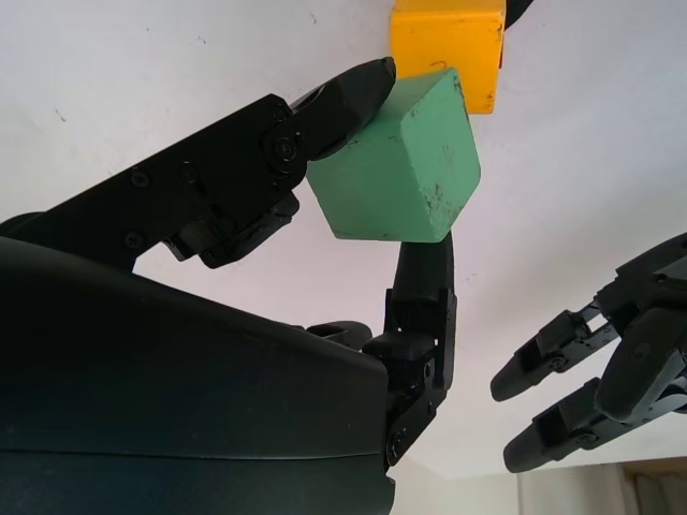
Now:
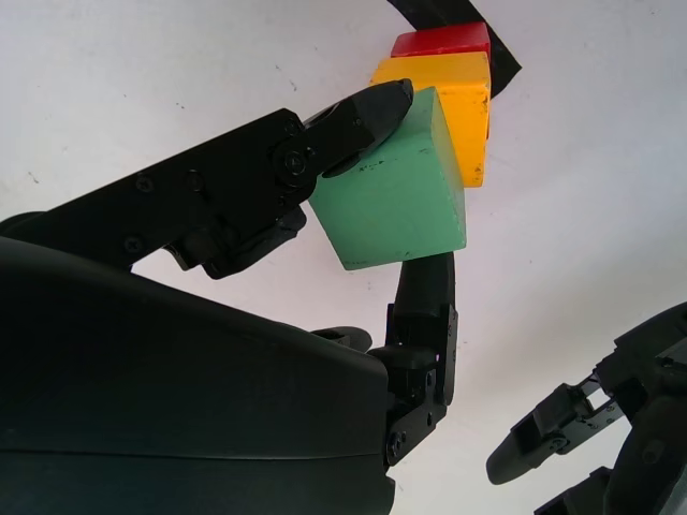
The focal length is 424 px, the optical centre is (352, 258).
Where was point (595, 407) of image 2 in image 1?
[593, 329]
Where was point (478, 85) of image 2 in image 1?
[493, 13]
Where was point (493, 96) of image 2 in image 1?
[509, 23]
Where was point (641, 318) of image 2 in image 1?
[643, 247]
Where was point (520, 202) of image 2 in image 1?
[531, 133]
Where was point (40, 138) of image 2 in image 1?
[65, 76]
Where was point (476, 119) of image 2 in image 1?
[490, 45]
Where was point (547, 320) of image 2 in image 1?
[553, 250]
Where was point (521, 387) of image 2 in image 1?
[525, 315]
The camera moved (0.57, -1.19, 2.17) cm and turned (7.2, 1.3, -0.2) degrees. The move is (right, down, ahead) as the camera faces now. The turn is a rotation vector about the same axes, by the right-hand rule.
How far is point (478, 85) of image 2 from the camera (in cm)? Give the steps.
Match in image 1: (493, 13)
Lens distortion: small
Without the rotation = (493, 13) rotated by (-7.2, -1.3, 0.2) degrees = (475, 81)
Shift in y = 81 − 85 = -4 px, too small to triangulate
Depth by eye ≈ 16.2 cm
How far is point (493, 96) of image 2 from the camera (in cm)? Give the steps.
Match in image 1: (509, 23)
Lens distortion: small
Without the rotation = (509, 23) rotated by (-7.2, -1.3, 0.2) degrees = (490, 90)
Shift in y = 90 − 96 = -6 px, too small to triangulate
Depth by eye ≈ 25.2 cm
